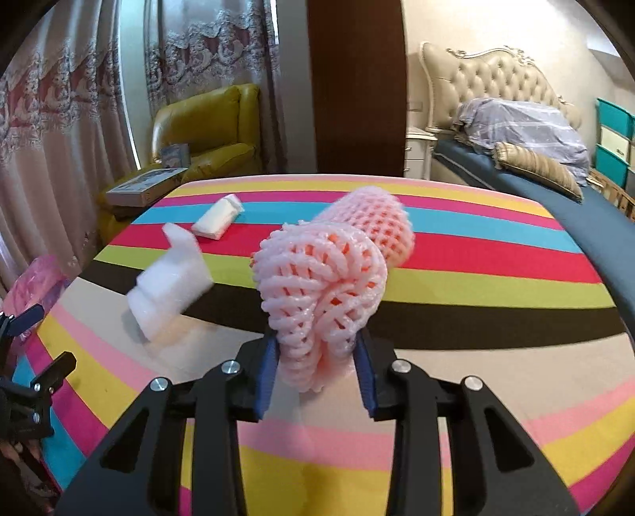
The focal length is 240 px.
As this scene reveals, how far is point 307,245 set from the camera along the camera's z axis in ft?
0.323

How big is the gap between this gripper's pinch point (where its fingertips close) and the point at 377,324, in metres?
0.062

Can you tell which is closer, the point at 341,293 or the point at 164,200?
the point at 341,293

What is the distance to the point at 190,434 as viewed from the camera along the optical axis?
0.357 ft

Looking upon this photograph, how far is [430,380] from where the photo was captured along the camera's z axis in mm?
66

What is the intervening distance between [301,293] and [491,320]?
0.537 feet

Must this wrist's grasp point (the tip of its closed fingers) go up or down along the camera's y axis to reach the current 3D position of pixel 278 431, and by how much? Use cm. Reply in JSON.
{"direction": "down", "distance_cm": 6.3}

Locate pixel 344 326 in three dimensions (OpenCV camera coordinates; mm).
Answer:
(12, 27, 100)

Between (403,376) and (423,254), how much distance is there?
184 millimetres

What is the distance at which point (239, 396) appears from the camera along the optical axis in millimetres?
66

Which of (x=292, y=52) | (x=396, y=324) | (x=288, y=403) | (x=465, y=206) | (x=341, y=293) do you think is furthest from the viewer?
(x=292, y=52)

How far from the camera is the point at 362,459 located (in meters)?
0.099

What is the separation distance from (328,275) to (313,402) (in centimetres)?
8.6

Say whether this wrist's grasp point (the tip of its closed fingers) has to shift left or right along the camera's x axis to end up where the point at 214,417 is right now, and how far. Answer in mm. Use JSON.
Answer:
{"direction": "left", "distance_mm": 29}

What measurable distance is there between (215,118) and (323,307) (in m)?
1.517

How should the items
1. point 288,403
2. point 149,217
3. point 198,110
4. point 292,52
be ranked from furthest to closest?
point 198,110 → point 292,52 → point 149,217 → point 288,403

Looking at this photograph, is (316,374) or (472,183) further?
(472,183)

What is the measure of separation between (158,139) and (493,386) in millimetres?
1870

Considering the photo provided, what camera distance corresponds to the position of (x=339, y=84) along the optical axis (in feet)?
1.705

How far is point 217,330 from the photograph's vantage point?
177mm

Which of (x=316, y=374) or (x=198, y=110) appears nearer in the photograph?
(x=316, y=374)

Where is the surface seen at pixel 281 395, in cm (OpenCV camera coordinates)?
(-2.2, 8.4, 13.5)

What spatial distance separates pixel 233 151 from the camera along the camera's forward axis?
41.59 inches

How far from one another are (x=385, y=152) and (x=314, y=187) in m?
0.381

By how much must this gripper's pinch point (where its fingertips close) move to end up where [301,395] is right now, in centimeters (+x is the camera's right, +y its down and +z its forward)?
(-1.1, 4.7, 0.5)

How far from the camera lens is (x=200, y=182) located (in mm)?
481

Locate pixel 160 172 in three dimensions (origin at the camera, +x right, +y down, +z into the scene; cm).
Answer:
(-82.6, -46.4, 104.1)
